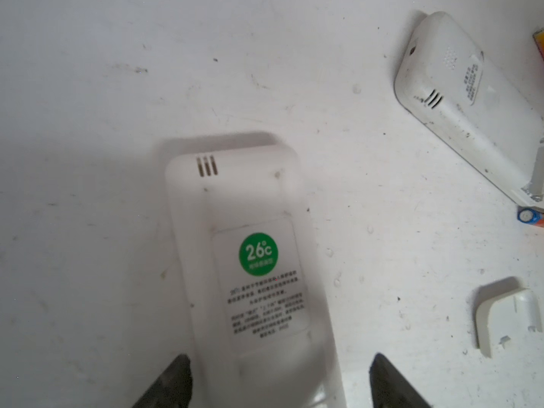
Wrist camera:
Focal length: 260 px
How far are the tips of the gripper jaws from the blue-capped battery @ (538, 221)? 7.9 inches
If the end effector wanted to touch the white remote @ (251, 253), how should it shift along each of its own axes? 0.4 inches left, 1.3 inches up and 0.8 inches forward
